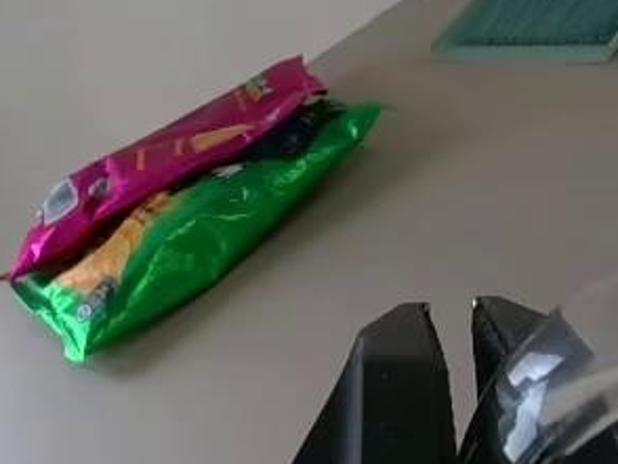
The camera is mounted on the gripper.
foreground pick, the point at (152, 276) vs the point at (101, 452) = point at (101, 452)
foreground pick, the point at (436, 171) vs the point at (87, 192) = point at (436, 171)
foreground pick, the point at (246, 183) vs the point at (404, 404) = point at (404, 404)
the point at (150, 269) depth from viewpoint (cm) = 39.1
